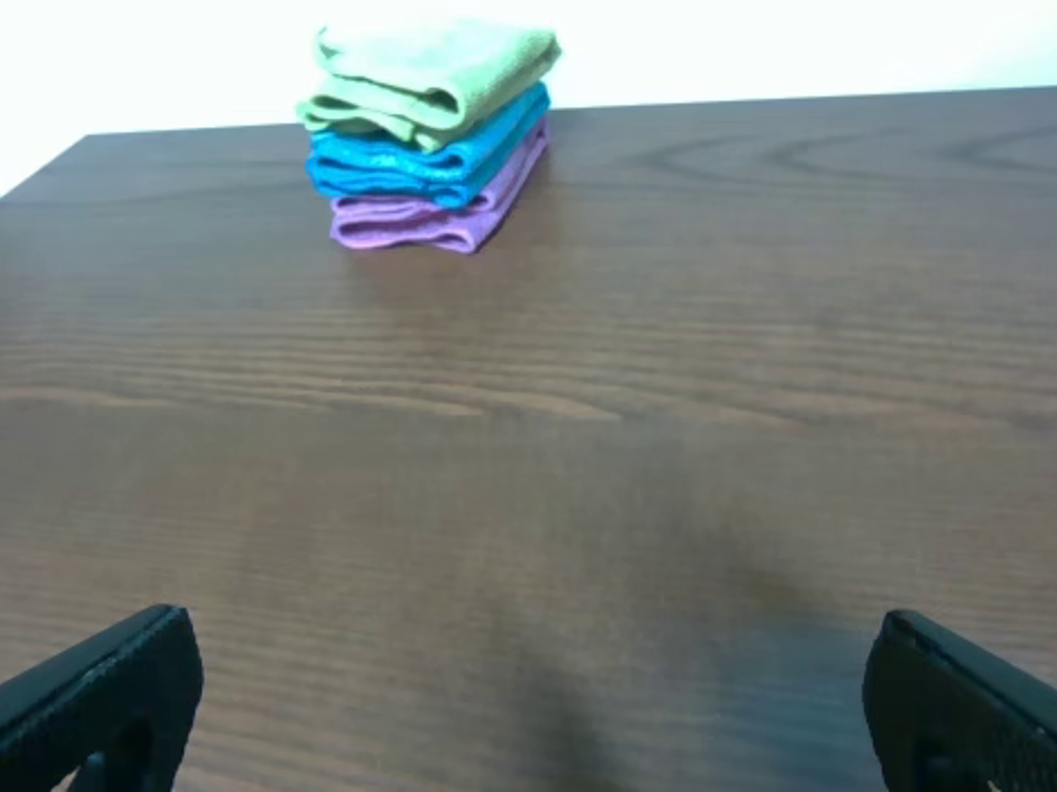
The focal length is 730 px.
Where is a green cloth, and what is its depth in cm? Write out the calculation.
Location: (423, 77)
Edge pixels: (322, 86), (528, 86)
Size in pixels = 528 - 322 = 206 px
True size: about 12.4 cm
Depth = focal length * true size / size in pixels = 730 * 12.4 / 206 = 43.9 cm
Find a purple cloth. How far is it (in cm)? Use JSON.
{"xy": [378, 220], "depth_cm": 44.7}
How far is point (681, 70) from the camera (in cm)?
57.1
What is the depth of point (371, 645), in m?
0.257
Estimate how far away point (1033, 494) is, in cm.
27.1
